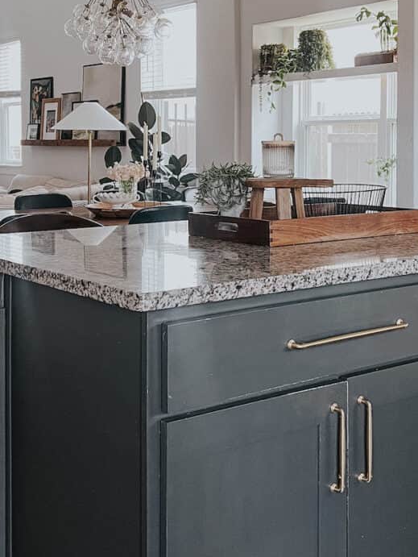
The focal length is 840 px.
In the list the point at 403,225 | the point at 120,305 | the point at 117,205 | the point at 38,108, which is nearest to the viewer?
the point at 120,305

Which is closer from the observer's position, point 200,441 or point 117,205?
point 200,441

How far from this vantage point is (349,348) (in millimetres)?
1733

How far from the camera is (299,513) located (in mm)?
1694

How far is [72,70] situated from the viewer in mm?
8812

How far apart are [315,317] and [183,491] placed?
16.3 inches

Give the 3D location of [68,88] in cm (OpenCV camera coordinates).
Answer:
(-149, -203, 889)

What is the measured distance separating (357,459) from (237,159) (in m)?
4.70

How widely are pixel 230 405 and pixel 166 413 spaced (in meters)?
0.14

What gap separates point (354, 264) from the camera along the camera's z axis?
172 centimetres

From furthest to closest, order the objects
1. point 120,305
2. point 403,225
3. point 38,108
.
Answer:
point 38,108, point 403,225, point 120,305

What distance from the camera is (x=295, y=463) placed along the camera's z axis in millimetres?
1675

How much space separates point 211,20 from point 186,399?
541cm

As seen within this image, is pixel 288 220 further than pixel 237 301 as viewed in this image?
Yes

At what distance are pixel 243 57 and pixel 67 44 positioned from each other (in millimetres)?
3321

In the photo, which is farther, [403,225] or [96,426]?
[403,225]

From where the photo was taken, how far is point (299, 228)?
6.54ft

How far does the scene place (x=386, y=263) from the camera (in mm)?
1751

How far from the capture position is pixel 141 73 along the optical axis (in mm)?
7624

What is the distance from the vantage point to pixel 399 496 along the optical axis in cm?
186

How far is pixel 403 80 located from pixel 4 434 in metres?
2.98

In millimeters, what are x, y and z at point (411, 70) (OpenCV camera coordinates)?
(1022, -1048, 4117)

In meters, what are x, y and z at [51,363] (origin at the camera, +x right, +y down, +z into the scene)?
(-0.32, 0.17, 1.77)
